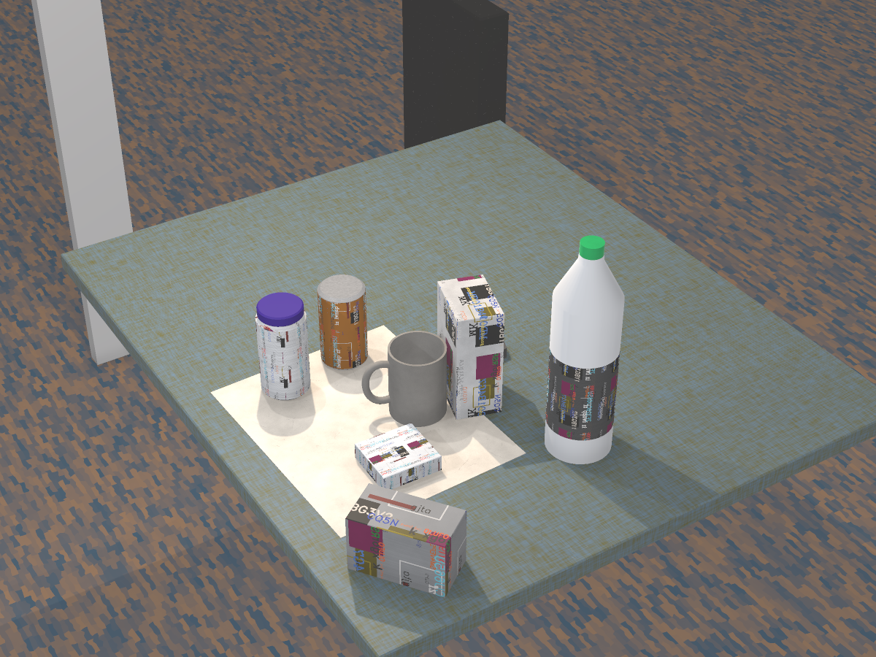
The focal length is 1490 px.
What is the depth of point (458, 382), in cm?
195.3
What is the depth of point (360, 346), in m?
2.062
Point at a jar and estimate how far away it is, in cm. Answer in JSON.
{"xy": [282, 346], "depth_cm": 196.3}
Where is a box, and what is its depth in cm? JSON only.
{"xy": [398, 457], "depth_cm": 189.1}
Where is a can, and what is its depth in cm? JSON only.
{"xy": [342, 322], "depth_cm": 202.5}
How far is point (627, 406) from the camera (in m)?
2.015
